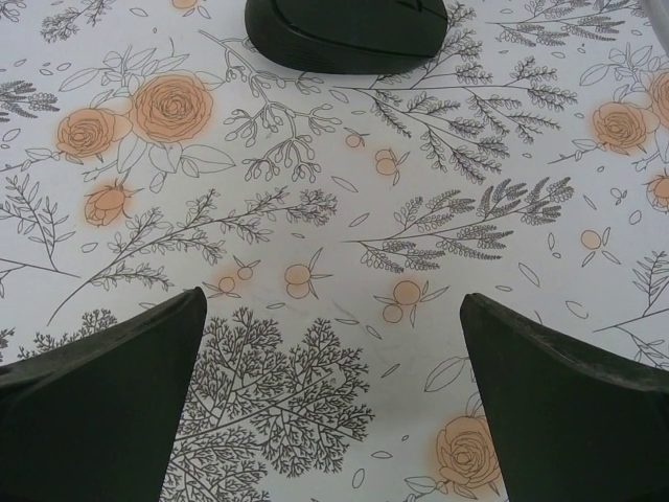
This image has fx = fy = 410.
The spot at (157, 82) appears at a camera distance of 202 mm.
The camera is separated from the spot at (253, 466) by 157 mm.
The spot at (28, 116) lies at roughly 194 mm from the camera.
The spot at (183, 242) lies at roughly 180 mm from the camera.
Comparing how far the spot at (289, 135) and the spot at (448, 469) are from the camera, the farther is the spot at (289, 135).
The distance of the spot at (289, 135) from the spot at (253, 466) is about 144 mm.
